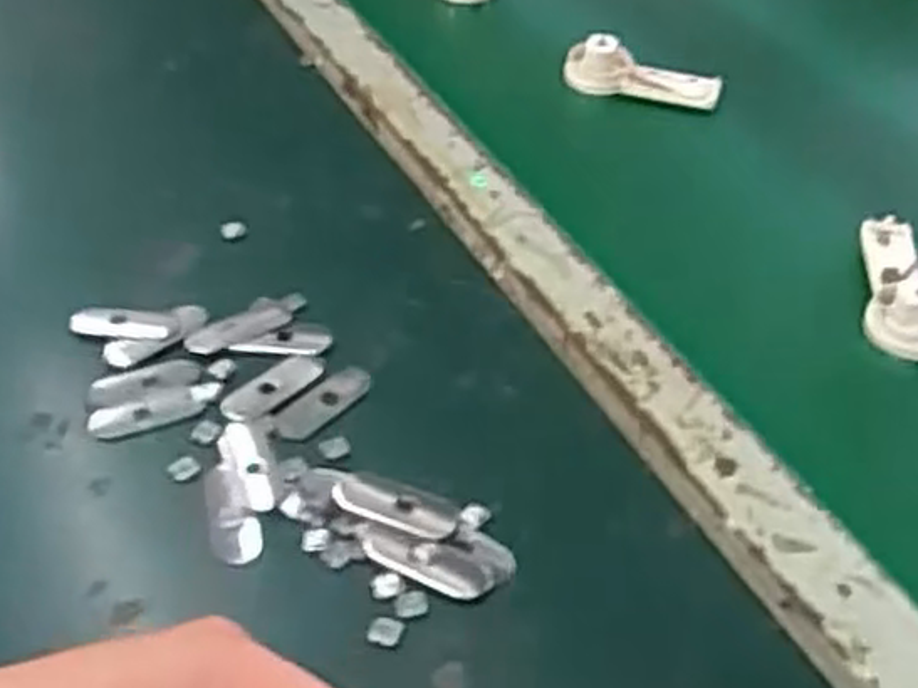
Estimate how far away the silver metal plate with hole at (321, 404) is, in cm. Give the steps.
Opposite edges: (277, 437), (367, 372)
Actual size ≈ 5.0 cm
Size in pixels = sqrt((367 - 277)^2 + (437 - 372)^2) = 111 px
Focal length ≈ 1190 px
Depth = focal length * actual size / size in pixels = 1190 * 5.0 / 111 = 53.6 cm
